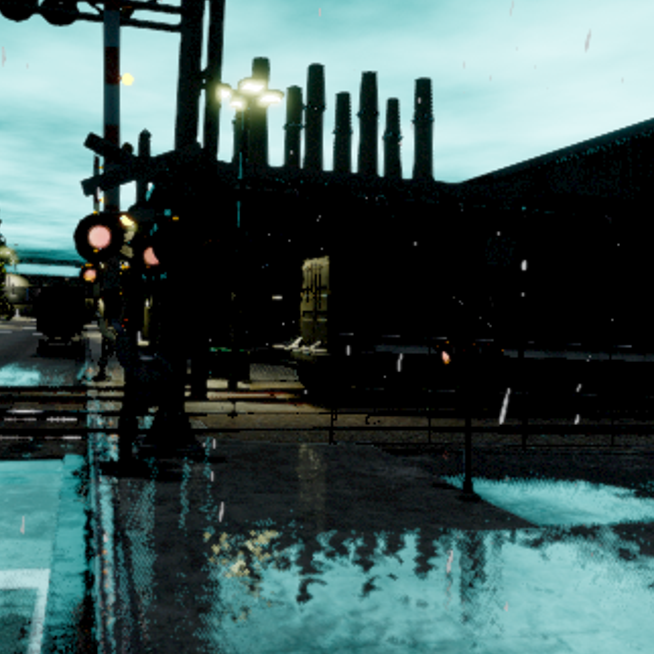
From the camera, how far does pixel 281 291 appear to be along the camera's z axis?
3674 centimetres

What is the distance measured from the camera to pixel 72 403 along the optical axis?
53.2ft

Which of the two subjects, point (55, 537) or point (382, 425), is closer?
point (55, 537)

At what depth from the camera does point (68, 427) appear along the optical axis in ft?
43.8

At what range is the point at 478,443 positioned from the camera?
14.1 meters

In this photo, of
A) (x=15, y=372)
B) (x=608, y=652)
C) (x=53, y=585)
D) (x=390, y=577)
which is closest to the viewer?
(x=608, y=652)

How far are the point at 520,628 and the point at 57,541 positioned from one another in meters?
4.66

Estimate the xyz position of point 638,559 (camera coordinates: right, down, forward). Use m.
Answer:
(3.15, 2.33, 7.96)

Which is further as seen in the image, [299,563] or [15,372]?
[15,372]

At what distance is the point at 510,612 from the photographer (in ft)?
20.5

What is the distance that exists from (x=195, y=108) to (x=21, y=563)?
7.85m

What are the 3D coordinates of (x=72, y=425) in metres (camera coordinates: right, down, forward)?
(-5.48, 2.04, 13.59)

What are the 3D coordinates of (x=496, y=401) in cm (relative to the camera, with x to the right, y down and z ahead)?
(475, 196, 2086)

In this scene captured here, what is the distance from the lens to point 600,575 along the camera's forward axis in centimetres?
737

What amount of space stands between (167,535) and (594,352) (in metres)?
17.5

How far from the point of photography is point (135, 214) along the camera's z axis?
9432mm

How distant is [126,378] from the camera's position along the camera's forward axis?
377 inches

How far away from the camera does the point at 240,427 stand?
548 inches

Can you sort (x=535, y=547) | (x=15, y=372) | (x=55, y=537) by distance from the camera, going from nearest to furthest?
(x=55, y=537)
(x=535, y=547)
(x=15, y=372)

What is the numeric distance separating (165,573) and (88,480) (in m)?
4.13

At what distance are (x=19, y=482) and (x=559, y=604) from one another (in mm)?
7269

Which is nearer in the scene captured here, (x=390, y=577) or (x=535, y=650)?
(x=535, y=650)

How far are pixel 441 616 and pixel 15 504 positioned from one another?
5669mm
